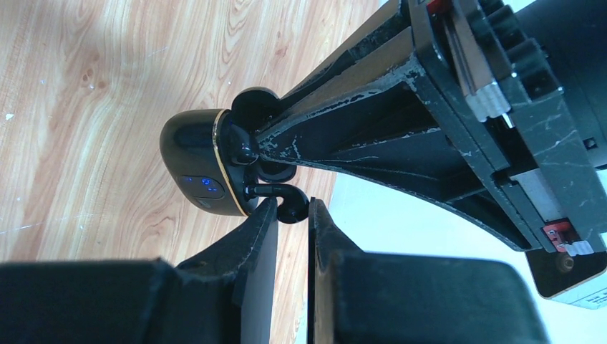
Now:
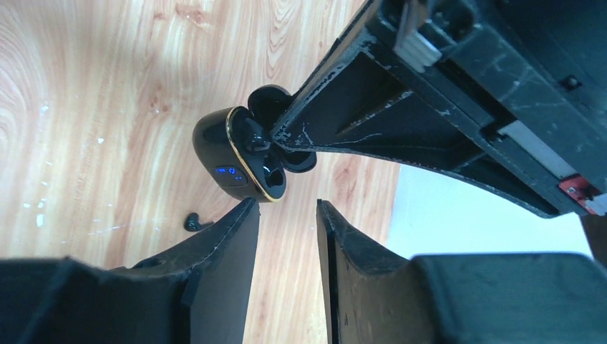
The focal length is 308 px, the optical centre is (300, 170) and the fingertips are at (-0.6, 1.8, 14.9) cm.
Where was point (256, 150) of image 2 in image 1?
[243, 164]
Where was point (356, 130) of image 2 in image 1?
[353, 151]
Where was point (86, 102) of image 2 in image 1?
out of view
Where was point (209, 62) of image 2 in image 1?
[159, 36]
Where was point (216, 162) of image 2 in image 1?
[188, 170]
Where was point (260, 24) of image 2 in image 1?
[219, 2]
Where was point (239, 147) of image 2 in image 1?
[223, 158]
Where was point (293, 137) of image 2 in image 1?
[279, 149]
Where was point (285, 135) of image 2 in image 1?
[271, 145]
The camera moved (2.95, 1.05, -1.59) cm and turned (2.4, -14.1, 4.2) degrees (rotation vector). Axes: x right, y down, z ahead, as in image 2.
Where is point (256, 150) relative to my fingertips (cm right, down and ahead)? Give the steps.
Match in image 1: (243, 164)
Lens distortion: small
Without the rotation = (243, 164) rotated by (-2.4, 14.1, -4.2) degrees = (320, 178)
Shift in x = 320 - 256 = 64 px
Pixels from centre = 320 - 300 = 20 px
Depth = (focal length · move right - pixels from centre · move ahead) / shift = (308 · 2.95 - 20 · (-1.59)) / 64 = (908.6 - (-31.8)) / 64 = 940.4 / 64 = 14.7 cm
Right of the camera = (x - centre x) · depth / focal length = (256 - 300) · 14.7 / 308 = -2.1 cm
Down from the camera = (y - centre y) · depth / focal length = (150 - 170) · 14.7 / 308 = -1.0 cm
Offset = (right, down, depth) - fingertips = (-2.1, -1.0, 14.7) - (-0.6, 1.8, 14.9) = (-1.5, -2.8, -0.2) cm
If I closed now, would that point be between the fingertips? no
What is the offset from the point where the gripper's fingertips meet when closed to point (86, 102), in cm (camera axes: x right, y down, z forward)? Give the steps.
Match in image 1: out of view, so can't triangulate
Estimated depth ≈ 23.4 cm
Right of the camera ≈ -16.5 cm
Down from the camera ≈ -5.2 cm
Offset = (right, down, depth) - fingertips = (-16.5, -5.2, 23.4) - (-0.6, 1.8, 14.9) = (-15.9, -7.0, 8.5) cm
If I closed now, would that point be between the fingertips? no
